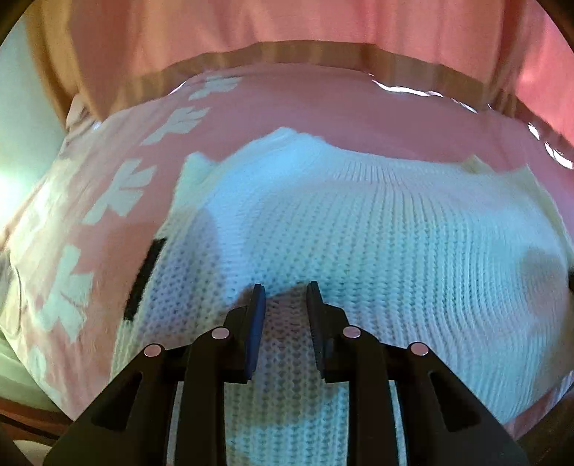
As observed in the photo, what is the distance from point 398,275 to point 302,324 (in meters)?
0.059

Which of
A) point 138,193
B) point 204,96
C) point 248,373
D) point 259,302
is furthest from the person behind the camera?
point 204,96

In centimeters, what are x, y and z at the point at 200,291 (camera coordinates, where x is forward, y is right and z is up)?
(10.6, -4.4, -3.0)

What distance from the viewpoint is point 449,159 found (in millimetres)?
219

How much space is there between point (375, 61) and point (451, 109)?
17.5cm

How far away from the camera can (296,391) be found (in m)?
0.085

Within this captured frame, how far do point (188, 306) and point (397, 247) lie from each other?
119mm

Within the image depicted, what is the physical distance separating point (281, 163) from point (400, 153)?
0.483 ft

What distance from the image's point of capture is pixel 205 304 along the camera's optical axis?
0.104 meters

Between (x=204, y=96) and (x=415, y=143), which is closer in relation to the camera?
(x=415, y=143)

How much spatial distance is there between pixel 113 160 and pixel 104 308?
0.245 metres

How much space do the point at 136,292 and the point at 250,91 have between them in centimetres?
36.3

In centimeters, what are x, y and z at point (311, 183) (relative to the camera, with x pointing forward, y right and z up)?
(16.1, 1.8, 3.6)

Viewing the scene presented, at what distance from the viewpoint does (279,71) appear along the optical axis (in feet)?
1.227

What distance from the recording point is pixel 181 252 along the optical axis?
11.3cm

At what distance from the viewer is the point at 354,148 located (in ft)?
0.747

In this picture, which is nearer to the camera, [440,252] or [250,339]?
[250,339]

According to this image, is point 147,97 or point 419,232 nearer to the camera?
point 419,232

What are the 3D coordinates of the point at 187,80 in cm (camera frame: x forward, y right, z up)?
(37.9, -21.6, 33.4)

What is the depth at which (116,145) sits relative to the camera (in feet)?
0.946

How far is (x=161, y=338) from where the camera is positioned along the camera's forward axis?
0.293 ft

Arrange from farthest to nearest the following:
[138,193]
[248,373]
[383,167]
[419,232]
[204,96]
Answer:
1. [204,96]
2. [138,193]
3. [383,167]
4. [419,232]
5. [248,373]

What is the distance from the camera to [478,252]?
0.111 meters
